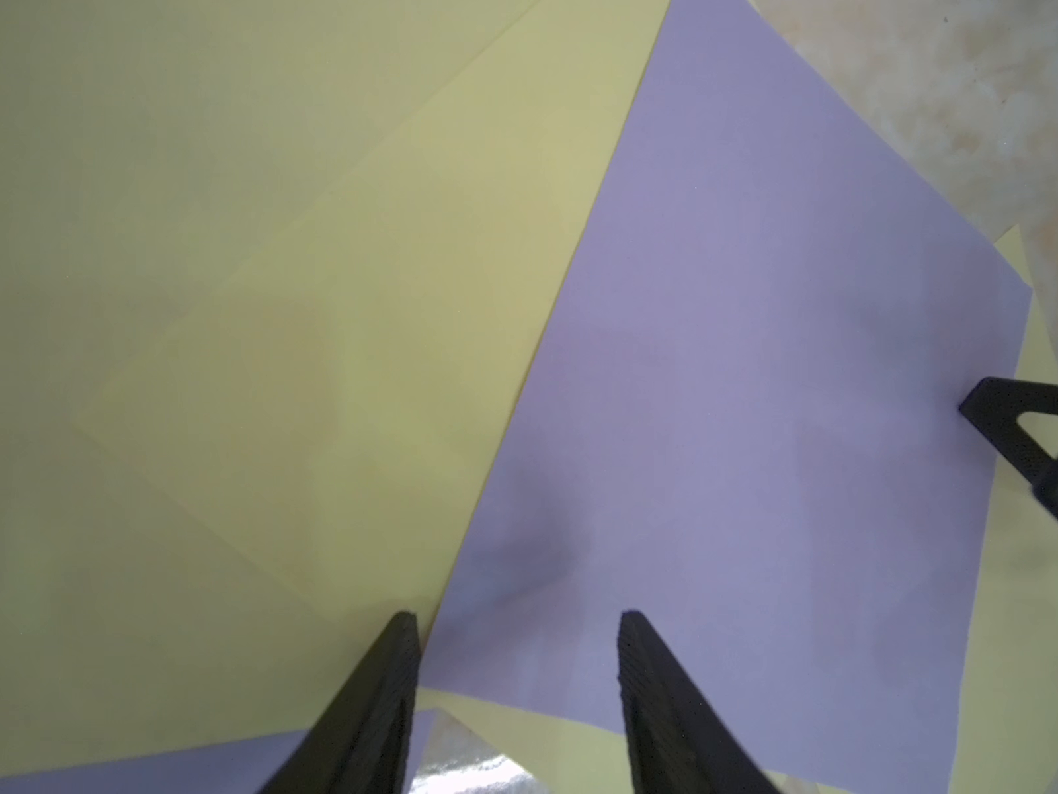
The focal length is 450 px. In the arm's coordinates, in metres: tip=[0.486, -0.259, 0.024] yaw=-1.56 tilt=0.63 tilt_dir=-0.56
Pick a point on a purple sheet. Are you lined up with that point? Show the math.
Purple sheet: at (740, 478)
Where the gripper would land, going straight down: (506, 618)
Gap right in the image ≈ 0.072 m
Gap up in the image ≈ 0.027 m
Image right, in the arm's axes = (cos(yaw), sin(yaw)) = (cos(-1.56), sin(-1.56)) = (0.011, -1.000)
Image up, in the arm's axes = (-sin(yaw), cos(yaw)) = (1.000, 0.011)
Move = gap right × image right + gap up × image up = 0.072 × (0.011, -1.000) + 0.027 × (1.000, 0.011) = (0.028, -0.072) m
Goal = tip + move = (0.486, -0.259) + (0.028, -0.072) = (0.514, -0.331) m
Distance to move = √(0.028² + (-0.072)²) = 0.077 m
Lined up (within 0.02 m)? 0.077 ≥ 0.02, so no
